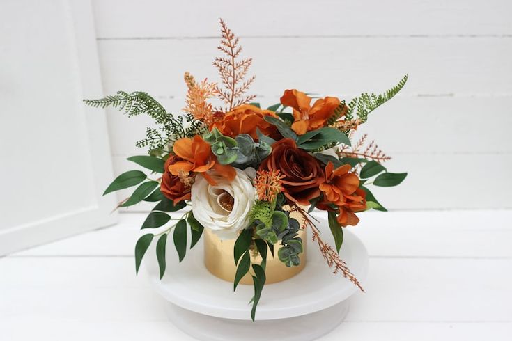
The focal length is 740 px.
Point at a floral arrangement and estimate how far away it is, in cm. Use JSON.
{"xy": [252, 168], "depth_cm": 80.9}
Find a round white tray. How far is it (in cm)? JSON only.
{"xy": [274, 296], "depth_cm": 85.0}
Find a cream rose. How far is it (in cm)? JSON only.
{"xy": [223, 203], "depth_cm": 80.8}
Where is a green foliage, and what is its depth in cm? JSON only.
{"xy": [157, 115], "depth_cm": 84.5}
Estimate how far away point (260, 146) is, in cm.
79.4
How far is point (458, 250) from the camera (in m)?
1.102
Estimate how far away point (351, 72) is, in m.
1.161
